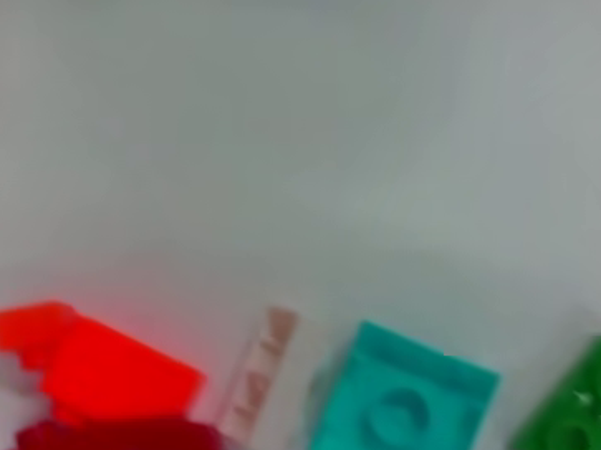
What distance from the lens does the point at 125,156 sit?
243 mm

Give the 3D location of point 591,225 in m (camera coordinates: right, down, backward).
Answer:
(0.065, 0.000, -0.234)

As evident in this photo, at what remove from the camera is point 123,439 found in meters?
0.218

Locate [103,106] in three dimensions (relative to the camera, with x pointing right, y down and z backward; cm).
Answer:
(-4.8, -2.9, -24.6)

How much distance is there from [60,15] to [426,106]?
94mm

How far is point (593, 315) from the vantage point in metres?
0.230

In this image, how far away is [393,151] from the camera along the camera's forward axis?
0.240m

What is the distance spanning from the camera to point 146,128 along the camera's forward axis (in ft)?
0.801

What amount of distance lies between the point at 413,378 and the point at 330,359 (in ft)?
0.065

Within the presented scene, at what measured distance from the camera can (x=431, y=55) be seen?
9.58 inches

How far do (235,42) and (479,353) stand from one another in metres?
0.094

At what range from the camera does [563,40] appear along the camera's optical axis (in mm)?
242

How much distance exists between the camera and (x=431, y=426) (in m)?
0.218

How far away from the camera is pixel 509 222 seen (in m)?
0.235

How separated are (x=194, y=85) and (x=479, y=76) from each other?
6.8 centimetres

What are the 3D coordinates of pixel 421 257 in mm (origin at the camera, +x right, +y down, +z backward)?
(28, 7, -234)

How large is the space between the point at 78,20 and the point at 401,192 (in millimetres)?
91

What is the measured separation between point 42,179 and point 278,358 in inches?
2.91
